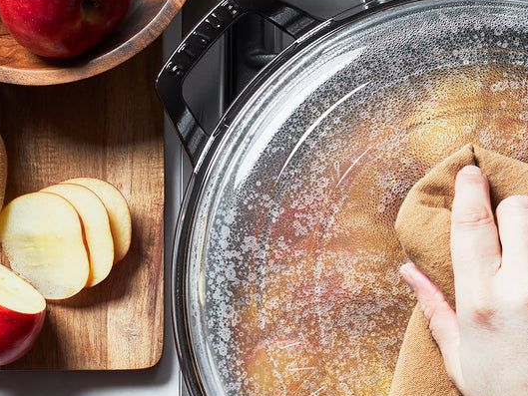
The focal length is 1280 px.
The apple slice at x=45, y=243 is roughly 4.8 centimeters across.
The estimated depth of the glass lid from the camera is 64.8 centimeters.
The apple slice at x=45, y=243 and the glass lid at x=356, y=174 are 20.7 centimeters apart.
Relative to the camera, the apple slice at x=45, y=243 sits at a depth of 74.2 centimeters.
